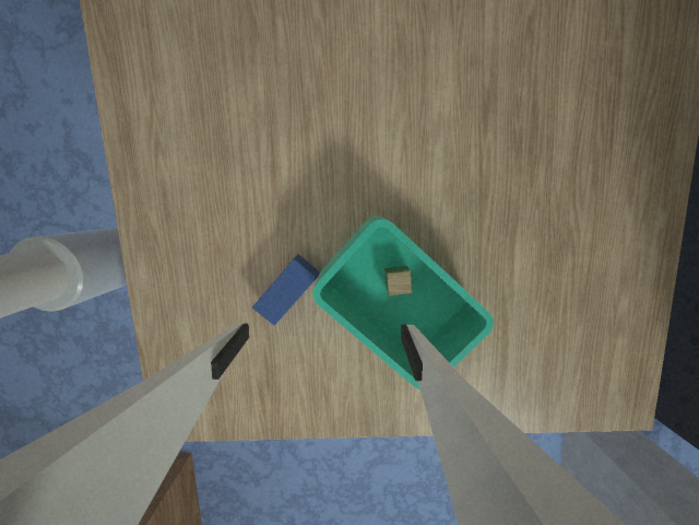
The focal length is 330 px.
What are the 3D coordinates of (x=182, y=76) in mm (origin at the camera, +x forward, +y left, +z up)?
(362, 183, 204)

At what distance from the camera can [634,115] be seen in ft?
1.202

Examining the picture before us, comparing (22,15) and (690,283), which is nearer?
(690,283)

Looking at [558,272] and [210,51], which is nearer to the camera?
[210,51]

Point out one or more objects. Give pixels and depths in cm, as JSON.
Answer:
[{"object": "block", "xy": [398, 280], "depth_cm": 37.3}, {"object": "bin", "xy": [384, 313], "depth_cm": 40.9}]

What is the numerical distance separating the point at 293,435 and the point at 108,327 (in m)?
1.242

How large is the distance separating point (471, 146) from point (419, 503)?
1628 millimetres

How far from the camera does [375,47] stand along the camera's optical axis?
0.356m

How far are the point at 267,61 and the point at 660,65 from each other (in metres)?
0.426

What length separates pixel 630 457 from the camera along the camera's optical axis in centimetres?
113.2

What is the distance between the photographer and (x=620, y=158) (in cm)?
37.5

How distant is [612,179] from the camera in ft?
1.245

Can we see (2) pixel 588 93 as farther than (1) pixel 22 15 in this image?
No

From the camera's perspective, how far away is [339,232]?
393mm

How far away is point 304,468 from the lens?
1.432 metres

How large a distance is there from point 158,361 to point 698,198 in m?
0.710

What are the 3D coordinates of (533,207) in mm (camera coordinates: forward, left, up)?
(386, -215, 65)

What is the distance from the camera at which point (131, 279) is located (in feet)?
1.333
